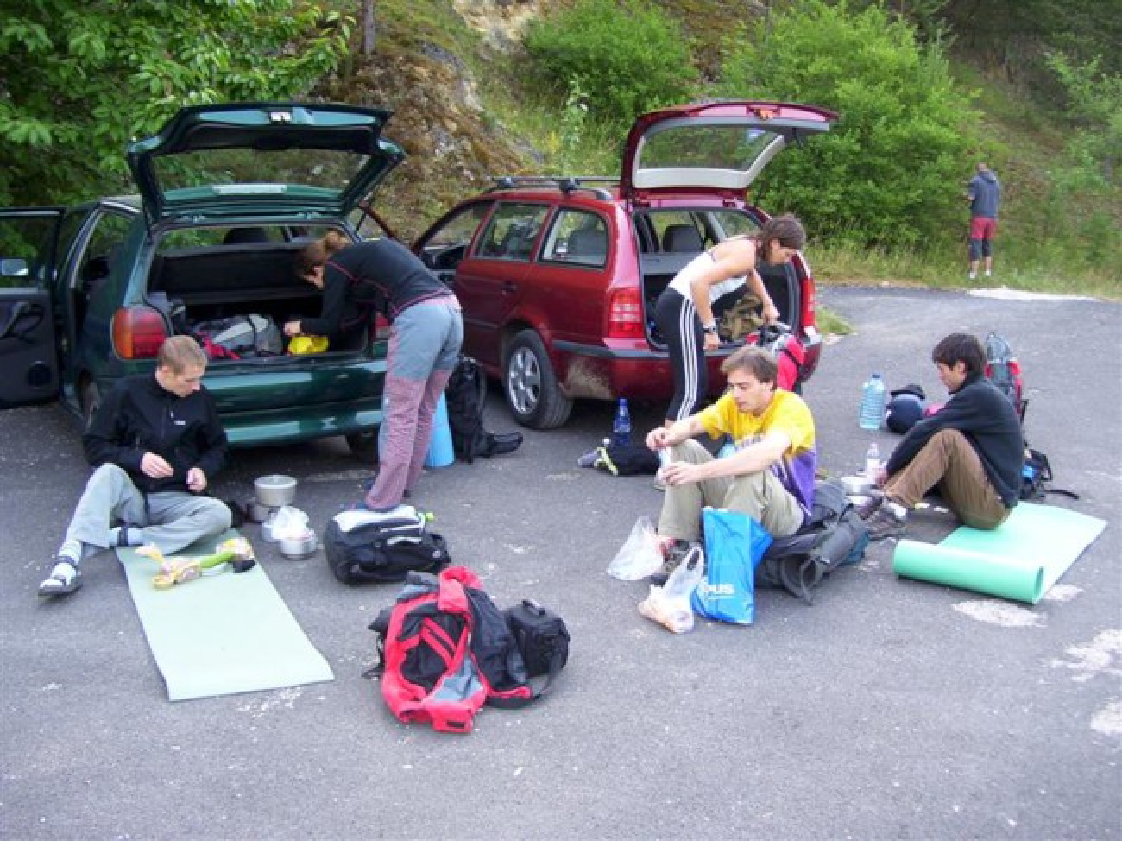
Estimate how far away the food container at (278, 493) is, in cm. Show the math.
Edge pixels: (254, 491), (296, 491)
Actual size ≈ 22.3 cm
Apparent size = 296 - 254 = 42 px
Focal length ≈ 1100 px
Depth = focal length × actual size / apparent size = 1100 × 22.3 / 42 = 584.0 cm
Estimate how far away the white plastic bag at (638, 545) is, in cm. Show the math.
Edge pixels: (648, 517), (610, 577)
Actual size ≈ 34.0 cm
Apparent size = √((648 - 610)² + (577 - 517)²) = 71 px
Depth = focal length × actual size / apparent size = 1100 × 34.0 / 71 = 526.8 cm
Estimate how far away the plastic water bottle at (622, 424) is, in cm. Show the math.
Edge pixels: (625, 397), (620, 445)
Actual size ≈ 31.3 cm
Apparent size = √((625 - 620)² + (445 - 397)²) = 48 px
Depth = focal length × actual size / apparent size = 1100 × 31.3 / 48 = 717.3 cm
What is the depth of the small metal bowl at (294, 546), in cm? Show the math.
Edge pixels: (279, 552), (318, 538)
Actual size ≈ 20.1 cm
Apparent size = √((318 - 279)² + (552 - 538)²) = 41 px
Depth = focal length × actual size / apparent size = 1100 × 20.1 / 41 = 539.3 cm
